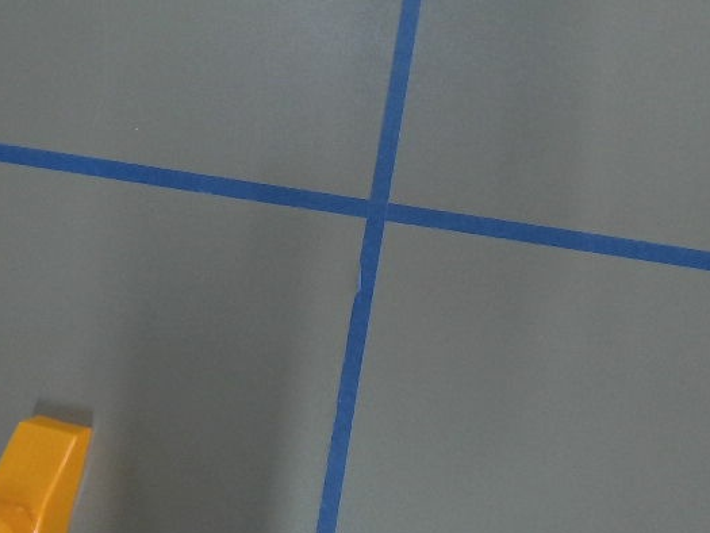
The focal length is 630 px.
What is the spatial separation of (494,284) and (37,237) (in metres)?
0.249

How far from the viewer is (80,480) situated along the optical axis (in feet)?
1.079

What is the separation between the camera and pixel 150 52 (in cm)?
34.3

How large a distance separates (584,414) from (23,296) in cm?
30.8

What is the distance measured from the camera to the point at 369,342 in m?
0.335

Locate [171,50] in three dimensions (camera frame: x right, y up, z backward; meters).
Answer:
(-0.101, 0.119, -0.343)

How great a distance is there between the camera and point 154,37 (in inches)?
13.51

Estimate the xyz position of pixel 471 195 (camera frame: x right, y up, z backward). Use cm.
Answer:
(6.3, 3.8, -34.0)

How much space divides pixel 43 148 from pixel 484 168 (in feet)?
0.790

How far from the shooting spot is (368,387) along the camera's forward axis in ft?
1.095

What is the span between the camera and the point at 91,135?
1.115ft

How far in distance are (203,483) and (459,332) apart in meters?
0.159

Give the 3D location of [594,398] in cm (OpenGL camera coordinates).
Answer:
(12.7, -7.0, -33.5)

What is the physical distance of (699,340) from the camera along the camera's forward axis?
337 mm

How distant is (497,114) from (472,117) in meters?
0.013

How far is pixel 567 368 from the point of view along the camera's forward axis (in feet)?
1.100

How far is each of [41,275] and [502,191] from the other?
0.834 ft

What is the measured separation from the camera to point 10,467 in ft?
0.995
